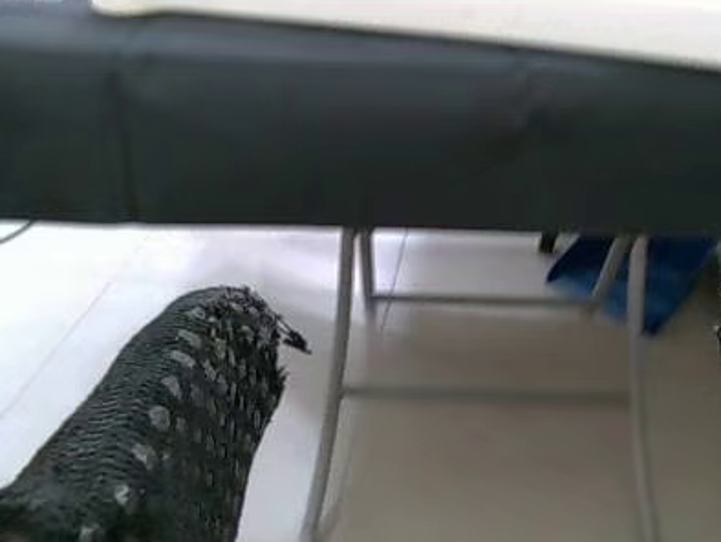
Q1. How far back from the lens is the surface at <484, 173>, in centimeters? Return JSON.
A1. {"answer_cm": 40.0}

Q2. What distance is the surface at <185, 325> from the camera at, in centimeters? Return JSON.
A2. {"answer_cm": 8.9}

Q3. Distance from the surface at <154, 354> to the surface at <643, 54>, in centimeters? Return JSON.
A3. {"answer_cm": 38.2}

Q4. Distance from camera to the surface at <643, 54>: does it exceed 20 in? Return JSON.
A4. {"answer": false}

